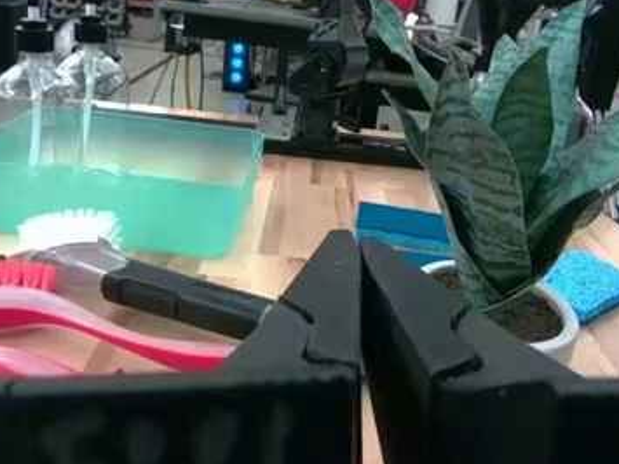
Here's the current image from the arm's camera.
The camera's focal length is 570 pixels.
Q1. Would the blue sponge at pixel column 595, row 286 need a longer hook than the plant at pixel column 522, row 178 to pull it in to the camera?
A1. yes

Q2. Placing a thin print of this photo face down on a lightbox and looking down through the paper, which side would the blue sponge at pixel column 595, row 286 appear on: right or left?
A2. left

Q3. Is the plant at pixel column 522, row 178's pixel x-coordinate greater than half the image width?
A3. yes

